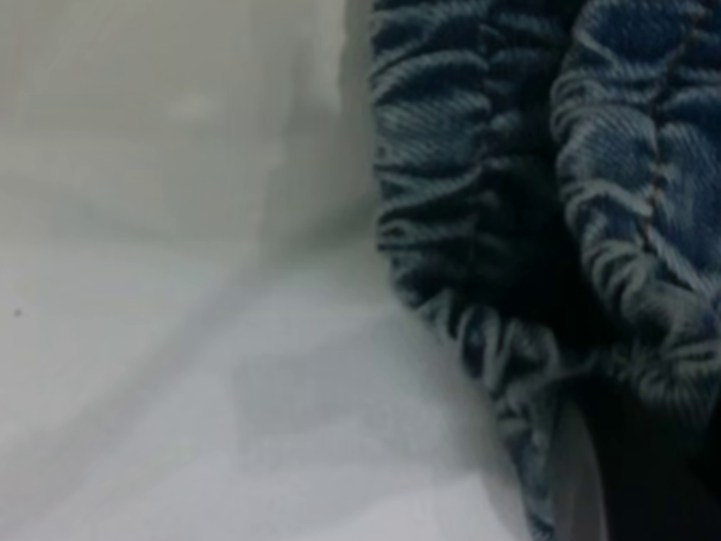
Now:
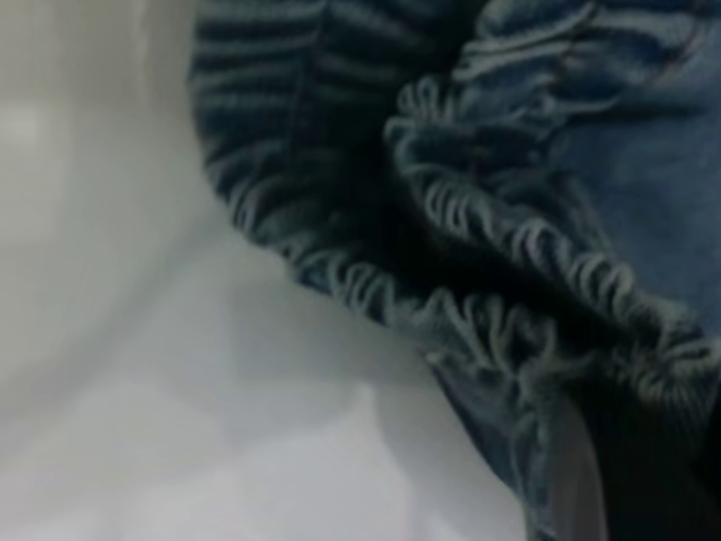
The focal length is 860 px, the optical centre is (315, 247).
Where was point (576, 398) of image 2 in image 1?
on the gripper
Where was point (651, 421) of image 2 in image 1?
on the gripper
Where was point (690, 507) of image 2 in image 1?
on the gripper
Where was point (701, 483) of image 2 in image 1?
on the gripper
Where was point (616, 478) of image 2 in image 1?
on the gripper
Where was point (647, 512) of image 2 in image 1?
on the gripper
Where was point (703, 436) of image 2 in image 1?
on the gripper
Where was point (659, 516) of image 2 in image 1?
on the gripper
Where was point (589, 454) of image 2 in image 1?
on the gripper
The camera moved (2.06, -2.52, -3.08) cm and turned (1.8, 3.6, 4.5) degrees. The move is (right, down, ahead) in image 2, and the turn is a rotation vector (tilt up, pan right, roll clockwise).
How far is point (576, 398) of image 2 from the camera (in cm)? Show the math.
Match in image 1: it moves with the camera, so can't triangulate
Estimated depth ≈ 11.9 cm
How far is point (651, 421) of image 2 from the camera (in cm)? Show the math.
Match in image 1: it moves with the camera, so can't triangulate
Estimated depth ≈ 11.2 cm
